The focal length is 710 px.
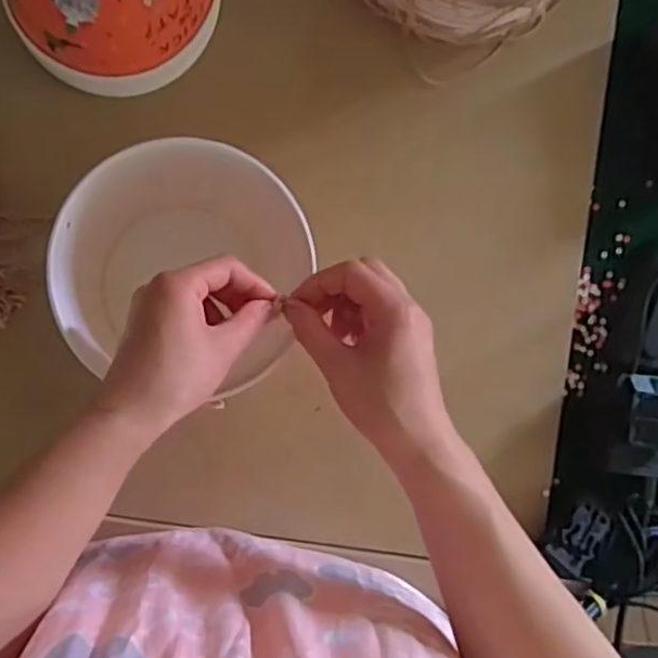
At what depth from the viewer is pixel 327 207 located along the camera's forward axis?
0.58 metres

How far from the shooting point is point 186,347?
0.36 m

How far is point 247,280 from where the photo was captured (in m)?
0.41

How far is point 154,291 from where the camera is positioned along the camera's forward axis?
0.37 meters

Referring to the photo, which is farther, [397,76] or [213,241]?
[397,76]

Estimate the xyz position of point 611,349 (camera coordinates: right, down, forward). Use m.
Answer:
(0.227, 0.018, 0.628)

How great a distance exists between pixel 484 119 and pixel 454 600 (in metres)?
0.37

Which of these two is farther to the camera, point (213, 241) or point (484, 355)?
point (484, 355)

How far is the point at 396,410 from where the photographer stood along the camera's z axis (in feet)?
1.26

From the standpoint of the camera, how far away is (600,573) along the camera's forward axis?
2.042 feet

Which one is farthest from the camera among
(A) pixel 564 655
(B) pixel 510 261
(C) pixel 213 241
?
(B) pixel 510 261

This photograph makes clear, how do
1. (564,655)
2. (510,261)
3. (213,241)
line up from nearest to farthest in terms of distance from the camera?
(564,655) → (213,241) → (510,261)

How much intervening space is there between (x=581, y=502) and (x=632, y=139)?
0.30m

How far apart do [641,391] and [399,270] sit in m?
0.20

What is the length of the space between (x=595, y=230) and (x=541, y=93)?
4.83 inches

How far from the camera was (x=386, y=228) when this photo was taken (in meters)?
0.59

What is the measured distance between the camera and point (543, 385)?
0.61 metres

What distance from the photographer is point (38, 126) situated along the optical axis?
55.2 cm

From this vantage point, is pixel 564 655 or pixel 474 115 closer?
pixel 564 655

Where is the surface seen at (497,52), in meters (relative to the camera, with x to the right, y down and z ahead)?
(0.131, -0.224, 0.608)

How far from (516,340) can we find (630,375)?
0.280 feet

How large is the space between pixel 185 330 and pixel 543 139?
371mm

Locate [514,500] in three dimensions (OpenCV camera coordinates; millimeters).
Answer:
(145, 140, 604)
